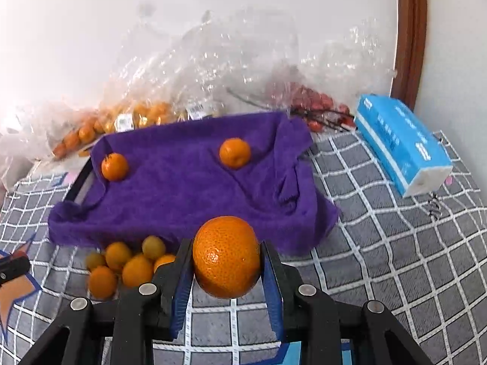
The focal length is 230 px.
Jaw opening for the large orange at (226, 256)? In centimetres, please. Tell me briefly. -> 3.0cm, roughly.
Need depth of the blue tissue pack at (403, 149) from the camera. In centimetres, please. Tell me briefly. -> Roughly 21.6cm from the viewpoint.
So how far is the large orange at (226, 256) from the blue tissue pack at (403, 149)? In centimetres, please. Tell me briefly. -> Close to 25.5cm.
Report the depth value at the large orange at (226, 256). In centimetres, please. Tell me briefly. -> Maybe 9.5cm.
